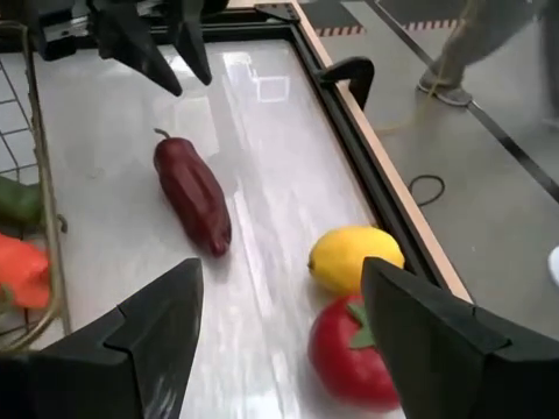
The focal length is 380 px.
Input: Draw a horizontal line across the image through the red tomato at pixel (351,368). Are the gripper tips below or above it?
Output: Above.
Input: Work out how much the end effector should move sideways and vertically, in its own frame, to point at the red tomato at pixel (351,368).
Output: Right by 4.5 cm; down by 9.4 cm.
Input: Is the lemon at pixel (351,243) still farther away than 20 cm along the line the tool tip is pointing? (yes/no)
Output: No.
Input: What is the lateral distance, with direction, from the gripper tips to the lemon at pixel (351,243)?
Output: Right by 6.1 cm.
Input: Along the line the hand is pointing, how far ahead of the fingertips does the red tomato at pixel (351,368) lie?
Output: 6.5 cm.
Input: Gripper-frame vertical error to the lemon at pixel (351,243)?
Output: Down by 5.8 cm.
